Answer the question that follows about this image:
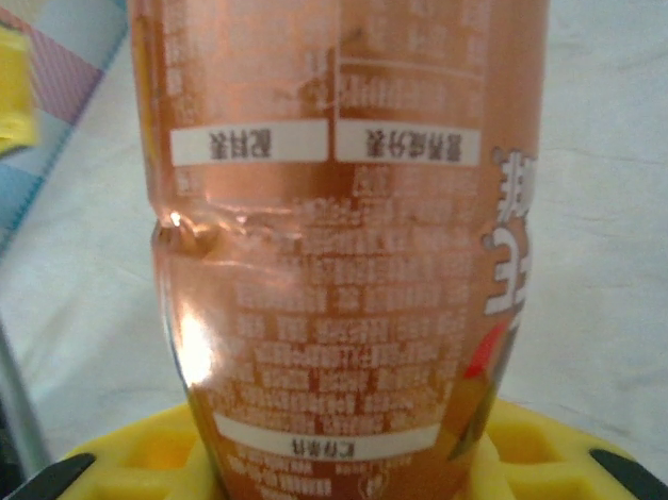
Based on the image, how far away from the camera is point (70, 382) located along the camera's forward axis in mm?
373

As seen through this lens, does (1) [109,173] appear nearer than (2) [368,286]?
No

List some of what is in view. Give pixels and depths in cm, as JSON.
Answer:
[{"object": "bottle", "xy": [348, 237], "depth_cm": 4.8}]

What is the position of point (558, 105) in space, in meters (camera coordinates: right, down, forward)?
(0.113, -0.072, 0.208)

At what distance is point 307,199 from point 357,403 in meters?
0.025

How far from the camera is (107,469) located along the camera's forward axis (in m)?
0.059

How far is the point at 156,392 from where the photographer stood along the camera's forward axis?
30.8 cm

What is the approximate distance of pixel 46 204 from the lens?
0.518 meters

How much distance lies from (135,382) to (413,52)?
13.62 inches

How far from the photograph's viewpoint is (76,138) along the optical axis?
52.4 centimetres

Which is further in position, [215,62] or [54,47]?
[54,47]

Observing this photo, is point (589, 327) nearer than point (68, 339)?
Yes

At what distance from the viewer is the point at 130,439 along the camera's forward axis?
0.219ft

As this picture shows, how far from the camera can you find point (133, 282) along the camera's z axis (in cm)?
36.4

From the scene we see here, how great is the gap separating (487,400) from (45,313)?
0.504m

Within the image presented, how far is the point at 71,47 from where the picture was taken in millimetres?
554

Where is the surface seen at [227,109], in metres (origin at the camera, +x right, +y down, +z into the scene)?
(-0.013, -0.017, 0.049)

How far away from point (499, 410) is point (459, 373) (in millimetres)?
27
